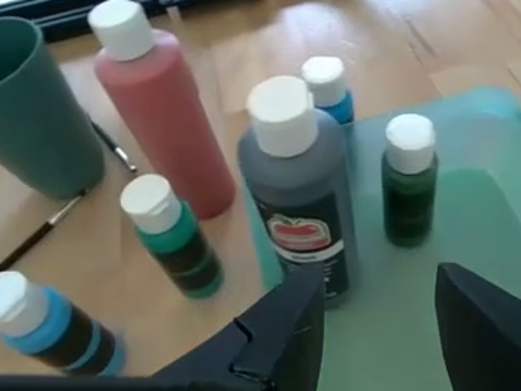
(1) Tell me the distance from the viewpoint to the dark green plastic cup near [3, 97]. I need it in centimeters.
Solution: Estimated at 29.9 cm.
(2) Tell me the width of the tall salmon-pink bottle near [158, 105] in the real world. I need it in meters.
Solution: 0.047 m wide.
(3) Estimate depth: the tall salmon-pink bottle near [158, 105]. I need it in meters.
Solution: About 0.277 m from the camera.
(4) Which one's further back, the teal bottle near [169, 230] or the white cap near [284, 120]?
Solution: The teal bottle sits farther back.
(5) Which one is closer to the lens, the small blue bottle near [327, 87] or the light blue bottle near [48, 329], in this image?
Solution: The light blue bottle is nearer.
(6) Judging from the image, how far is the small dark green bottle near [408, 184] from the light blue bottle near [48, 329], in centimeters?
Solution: approx 20.7 cm
